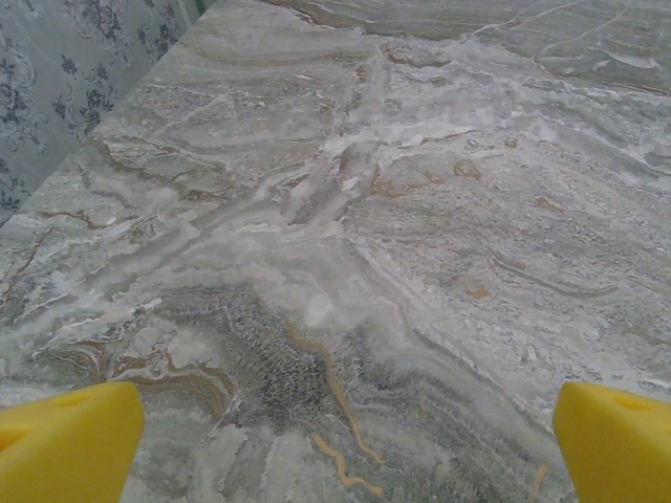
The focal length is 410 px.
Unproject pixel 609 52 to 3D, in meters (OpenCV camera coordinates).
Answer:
(0.181, -0.134, 0.273)

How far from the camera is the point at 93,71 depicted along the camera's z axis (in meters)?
0.323

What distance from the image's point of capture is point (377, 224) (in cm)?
19.7

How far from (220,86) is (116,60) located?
127mm

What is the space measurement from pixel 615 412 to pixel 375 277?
0.111 meters

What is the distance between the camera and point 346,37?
1.035 ft

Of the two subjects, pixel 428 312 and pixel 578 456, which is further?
pixel 428 312

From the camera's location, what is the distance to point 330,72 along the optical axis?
28.5 centimetres

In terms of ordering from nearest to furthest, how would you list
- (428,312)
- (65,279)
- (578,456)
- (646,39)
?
(578,456), (428,312), (65,279), (646,39)

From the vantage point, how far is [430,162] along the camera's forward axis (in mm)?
220

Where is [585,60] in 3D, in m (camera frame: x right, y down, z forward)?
(0.162, -0.127, 0.269)

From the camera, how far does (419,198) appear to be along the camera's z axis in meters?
0.205

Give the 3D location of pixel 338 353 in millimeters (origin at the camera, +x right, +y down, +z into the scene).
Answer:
(-1, 39, 158)

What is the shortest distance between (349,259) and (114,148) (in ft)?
0.566

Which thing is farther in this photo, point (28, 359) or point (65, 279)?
point (65, 279)

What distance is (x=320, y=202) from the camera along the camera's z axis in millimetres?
209

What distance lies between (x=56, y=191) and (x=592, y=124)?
307 mm

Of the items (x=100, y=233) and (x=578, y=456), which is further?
(x=100, y=233)

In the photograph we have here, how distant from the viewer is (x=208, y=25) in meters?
0.349

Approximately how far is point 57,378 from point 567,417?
0.178 meters

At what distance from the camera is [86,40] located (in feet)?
1.025

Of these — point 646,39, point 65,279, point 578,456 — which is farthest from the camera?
point 646,39

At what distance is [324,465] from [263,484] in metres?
0.021
